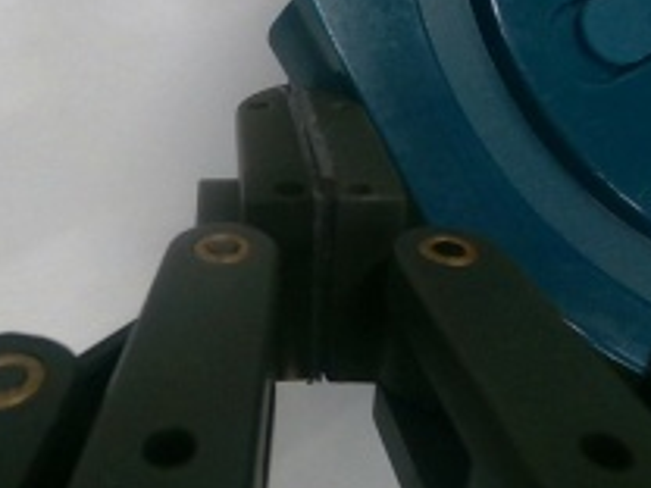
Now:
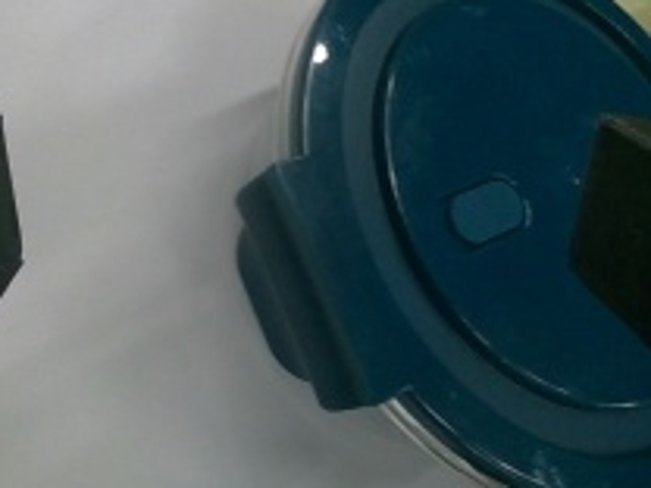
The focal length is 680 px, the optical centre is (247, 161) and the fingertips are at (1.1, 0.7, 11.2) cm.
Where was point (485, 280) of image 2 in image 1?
[637, 116]
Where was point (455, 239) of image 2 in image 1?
[589, 61]
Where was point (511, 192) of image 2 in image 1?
out of view
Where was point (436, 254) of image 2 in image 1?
[558, 87]
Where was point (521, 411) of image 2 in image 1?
out of view
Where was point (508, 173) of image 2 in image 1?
out of view
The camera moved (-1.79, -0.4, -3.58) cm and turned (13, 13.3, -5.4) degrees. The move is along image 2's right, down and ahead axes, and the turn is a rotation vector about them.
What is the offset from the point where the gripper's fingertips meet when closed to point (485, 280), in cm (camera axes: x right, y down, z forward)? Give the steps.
In image 1: (637, 116)
Lens distortion: small
With the camera's turn undone = (637, 116) rotated by (-13, -13.3, 5.4) degrees = (448, 296)
Shift in x = 448 − 485 = -37 px
Pixels from centre = 448 − 247 = 201 px
Depth = (focal length × move right − pixels from centre × move ahead) ÷ shift = (680 × (-1.79) − 201 × (-3.58)) ÷ (-37) = (-1217.2 − (-719.58)) ÷ (-37) = -497.62 ÷ (-37) = 13.4 cm
Right of the camera = (x − centre x) × depth ÷ focal length = (485 − 247) × 13.4 ÷ 680 = 4.7 cm
Down from the camera = (y − centre y) × depth ÷ focal length = (280 − 161) × 13.4 ÷ 680 = 2.3 cm
From the fingertips = (right, down, depth) − fingertips = (4.7, 2.3, 13.4) − (1.1, 0.7, 11.2) = (3.6, 1.6, 2.2) cm
Between the fingers? no
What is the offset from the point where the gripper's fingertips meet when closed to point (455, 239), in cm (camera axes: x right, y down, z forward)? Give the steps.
In image 1: (589, 61)
Lens distortion: small
With the camera's turn undone = (589, 61) rotated by (-13, -13.3, 5.4) degrees = (408, 241)
Shift in x = 408 − 455 = -47 px
Pixels from centre = 408 − 247 = 161 px
Depth = (focal length × move right − pixels from centre × move ahead) ÷ shift = (680 × (-1.79) − 161 × (-3.58)) ÷ (-47) = (-1217.2 − (-576.38)) ÷ (-47) = -640.82 ÷ (-47) = 13.6 cm
Right of the camera = (x − centre x) × depth ÷ focal length = (455 − 247) × 13.6 ÷ 680 = 4.2 cm
Down from the camera = (y − centre y) × depth ÷ focal length = (239 − 161) × 13.6 ÷ 680 = 1.6 cm
From the fingertips = (right, down, depth) − fingertips = (4.2, 1.6, 13.6) − (1.1, 0.7, 11.2) = (3.1, 0.9, 2.4) cm
Between the fingers? no
